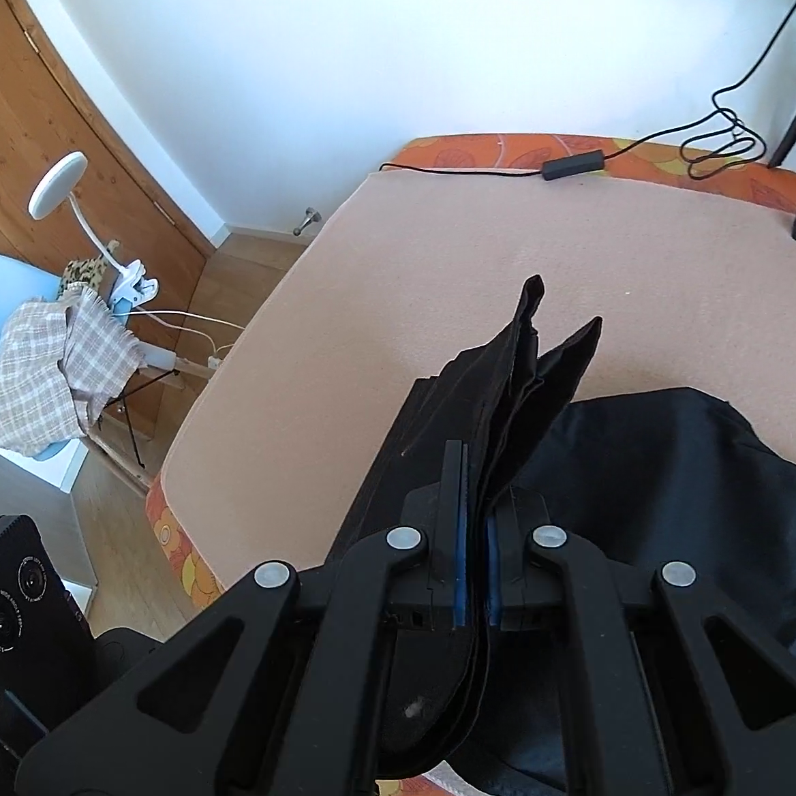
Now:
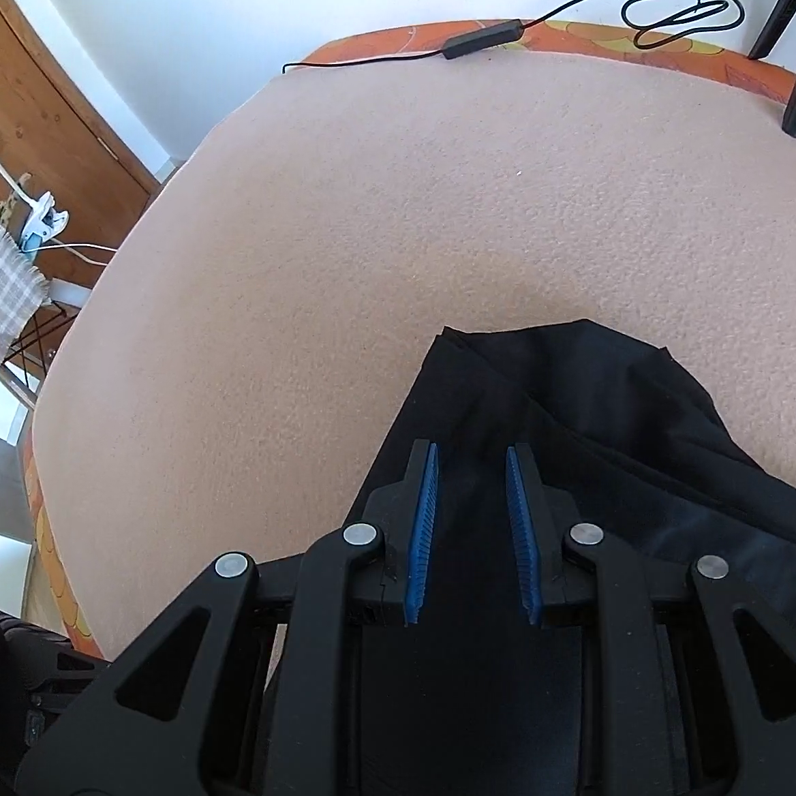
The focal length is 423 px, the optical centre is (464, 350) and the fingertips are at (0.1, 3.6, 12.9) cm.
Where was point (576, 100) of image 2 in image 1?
[648, 219]
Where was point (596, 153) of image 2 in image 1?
[664, 261]
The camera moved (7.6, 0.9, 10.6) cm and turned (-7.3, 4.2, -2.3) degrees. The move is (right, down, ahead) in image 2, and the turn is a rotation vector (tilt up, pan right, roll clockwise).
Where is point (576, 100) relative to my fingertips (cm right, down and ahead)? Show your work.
In image 1: (648, 219)
Lens distortion: too large to triangulate
Depth by eye ≈ 21.7 cm
Right of the camera ≈ 6.8 cm
Down from the camera ≈ -15.2 cm
From the fingertips = (right, down, depth) - fingertips = (6.8, -15.2, 21.7) - (0.1, 3.6, 12.9) = (6.7, -18.8, 8.8) cm
Between the fingers? no
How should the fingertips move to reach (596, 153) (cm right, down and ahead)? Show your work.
In image 1: (664, 261)
Lens distortion: too large to triangulate
Depth by eye ≈ 19.1 cm
Right of the camera ≈ 6.7 cm
Down from the camera ≈ -10.0 cm
From the fingertips = (right, down, depth) - fingertips = (6.7, -10.0, 19.1) - (0.1, 3.6, 12.9) = (6.6, -13.6, 6.2) cm
Between the fingers? no
